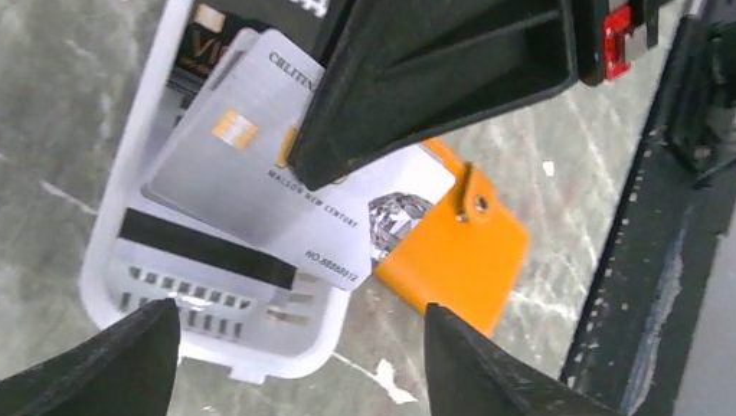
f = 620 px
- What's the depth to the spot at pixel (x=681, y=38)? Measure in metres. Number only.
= 0.502
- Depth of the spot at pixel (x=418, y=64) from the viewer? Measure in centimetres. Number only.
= 17.1
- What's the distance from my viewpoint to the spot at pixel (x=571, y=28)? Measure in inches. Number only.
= 6.5
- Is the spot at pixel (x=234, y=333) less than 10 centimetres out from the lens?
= No.
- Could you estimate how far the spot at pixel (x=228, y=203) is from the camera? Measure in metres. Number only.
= 0.181
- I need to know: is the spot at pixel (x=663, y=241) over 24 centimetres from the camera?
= Yes.
